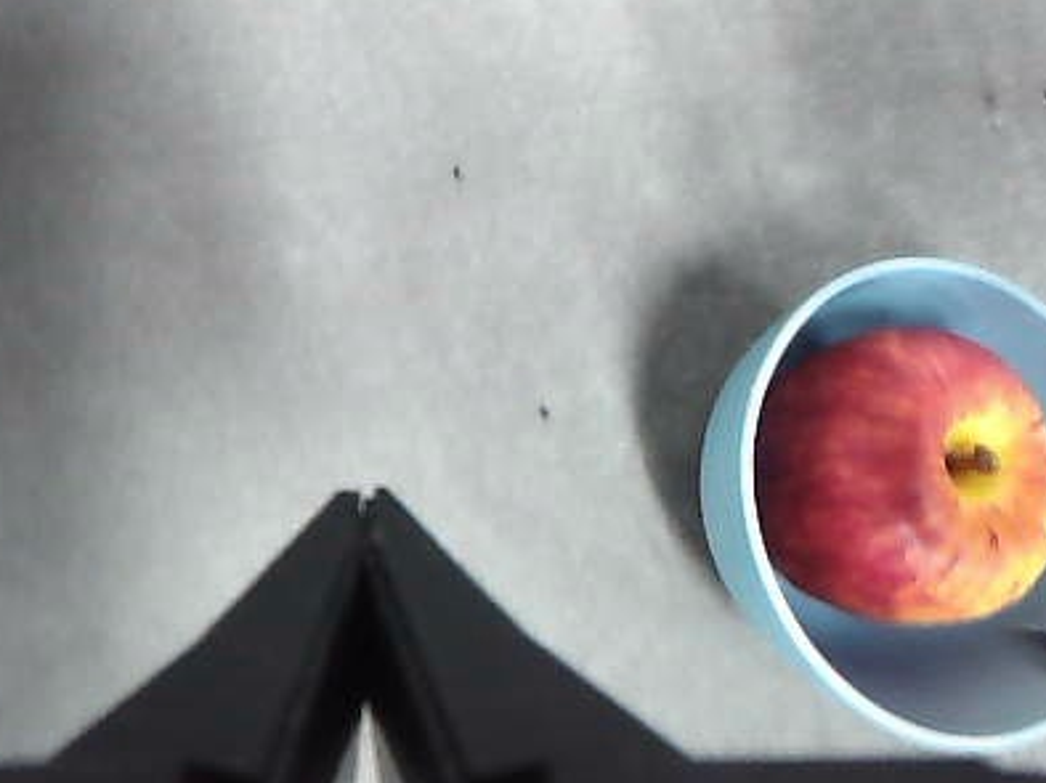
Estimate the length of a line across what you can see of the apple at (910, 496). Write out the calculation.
Real size ≈ 7.3 cm
Edge pixels: (910, 330), (910, 622)
Apparent size = 622 - 330 = 292 px
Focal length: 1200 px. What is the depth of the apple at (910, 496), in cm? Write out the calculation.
Depth = focal length · real size / apparent size = 1200 · 7.3 / 292 = 30.0 cm
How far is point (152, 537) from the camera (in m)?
0.306
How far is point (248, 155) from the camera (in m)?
0.335
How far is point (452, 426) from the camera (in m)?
0.333
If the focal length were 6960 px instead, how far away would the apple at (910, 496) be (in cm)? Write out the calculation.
Depth = focal length · real size / apparent size = 6960 · 7.3 / 292 = 174.0 cm
